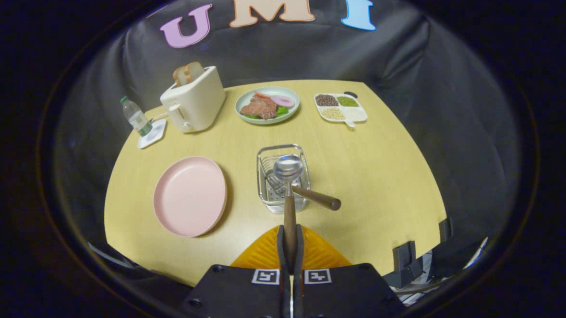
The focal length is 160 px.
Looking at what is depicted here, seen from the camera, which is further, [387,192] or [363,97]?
[363,97]

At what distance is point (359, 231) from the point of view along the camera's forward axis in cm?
25.6

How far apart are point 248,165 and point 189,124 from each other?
248 mm

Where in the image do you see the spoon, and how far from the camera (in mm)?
(288, 178), 223 mm

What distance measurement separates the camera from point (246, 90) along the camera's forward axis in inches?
23.34

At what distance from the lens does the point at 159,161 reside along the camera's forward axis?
1.265 feet

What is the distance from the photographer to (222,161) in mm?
379

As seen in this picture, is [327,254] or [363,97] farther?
[363,97]

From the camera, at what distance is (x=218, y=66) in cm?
57.7

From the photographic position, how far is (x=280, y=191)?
0.317m

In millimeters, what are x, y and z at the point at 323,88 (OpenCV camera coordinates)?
(165, -347, 588)

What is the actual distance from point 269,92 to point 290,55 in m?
0.261

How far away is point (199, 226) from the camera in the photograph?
0.268 meters

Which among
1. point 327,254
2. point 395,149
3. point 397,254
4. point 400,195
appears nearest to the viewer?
point 327,254

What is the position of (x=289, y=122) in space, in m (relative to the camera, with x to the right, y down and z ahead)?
(0.019, -0.126, 0.457)

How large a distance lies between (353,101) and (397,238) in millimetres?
510

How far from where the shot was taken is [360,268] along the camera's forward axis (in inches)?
2.19

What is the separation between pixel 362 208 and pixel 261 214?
0.691 ft
